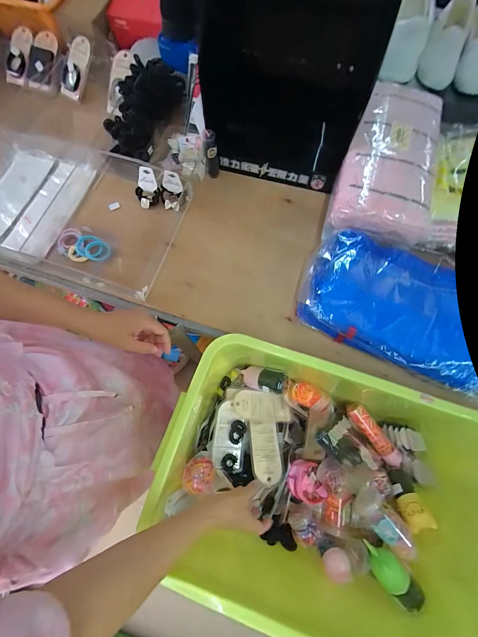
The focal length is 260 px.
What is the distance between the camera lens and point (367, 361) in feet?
1.660

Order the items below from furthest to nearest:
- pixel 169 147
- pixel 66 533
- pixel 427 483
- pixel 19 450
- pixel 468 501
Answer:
1. pixel 169 147
2. pixel 427 483
3. pixel 468 501
4. pixel 66 533
5. pixel 19 450

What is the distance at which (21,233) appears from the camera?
588 mm

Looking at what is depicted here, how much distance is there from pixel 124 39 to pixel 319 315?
0.936 metres

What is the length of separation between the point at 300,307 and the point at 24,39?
43.71 inches

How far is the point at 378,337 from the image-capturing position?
1.486 ft

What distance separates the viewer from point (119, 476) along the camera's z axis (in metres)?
0.421

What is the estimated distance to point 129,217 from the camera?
0.607 meters

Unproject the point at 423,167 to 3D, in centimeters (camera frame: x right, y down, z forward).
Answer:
(35.4, -29.0, 50.5)

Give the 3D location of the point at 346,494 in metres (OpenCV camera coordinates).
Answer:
(0.225, 0.368, 0.550)

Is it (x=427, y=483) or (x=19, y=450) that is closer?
(x=19, y=450)

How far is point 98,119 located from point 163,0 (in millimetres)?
316

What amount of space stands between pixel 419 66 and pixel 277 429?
85.1 cm

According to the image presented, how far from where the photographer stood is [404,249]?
49.3cm

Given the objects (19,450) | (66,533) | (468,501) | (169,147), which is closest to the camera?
(19,450)

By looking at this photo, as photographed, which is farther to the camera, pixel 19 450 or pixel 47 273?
pixel 47 273

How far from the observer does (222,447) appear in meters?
0.563

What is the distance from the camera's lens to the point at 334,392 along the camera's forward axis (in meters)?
0.675

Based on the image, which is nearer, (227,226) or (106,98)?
(227,226)

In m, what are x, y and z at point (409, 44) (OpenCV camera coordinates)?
(0.338, -0.544, 0.522)

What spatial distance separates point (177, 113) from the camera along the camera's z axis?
2.258 feet

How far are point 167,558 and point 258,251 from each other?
550mm

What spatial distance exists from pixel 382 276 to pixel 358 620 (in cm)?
61.2
